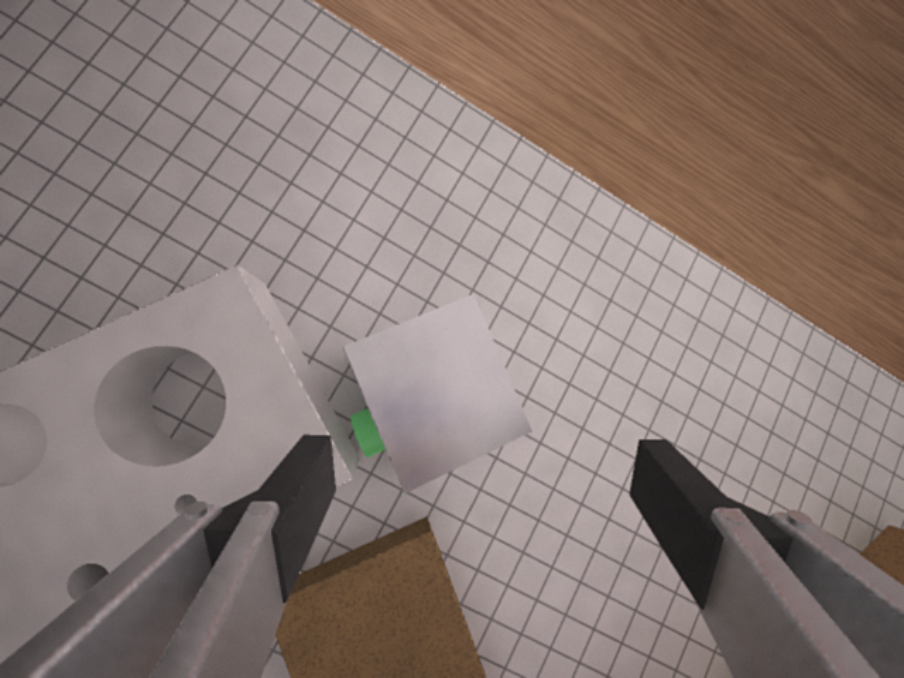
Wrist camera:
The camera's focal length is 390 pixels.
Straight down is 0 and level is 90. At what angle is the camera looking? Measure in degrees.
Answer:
10
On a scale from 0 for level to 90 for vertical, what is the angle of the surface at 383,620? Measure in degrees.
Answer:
0
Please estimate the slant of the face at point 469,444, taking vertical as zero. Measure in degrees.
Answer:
90
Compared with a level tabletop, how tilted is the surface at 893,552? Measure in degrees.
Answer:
90
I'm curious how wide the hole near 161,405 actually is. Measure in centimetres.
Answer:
4.4
